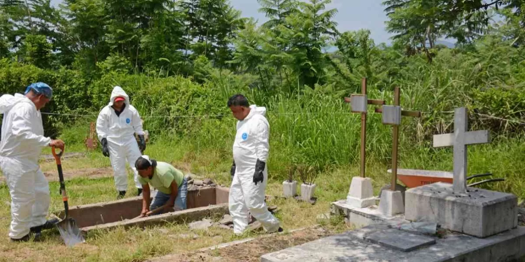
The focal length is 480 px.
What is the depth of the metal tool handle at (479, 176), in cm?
525.4
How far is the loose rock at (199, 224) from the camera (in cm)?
596.5
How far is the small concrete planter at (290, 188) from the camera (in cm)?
712.1
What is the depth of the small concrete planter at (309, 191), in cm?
689.8
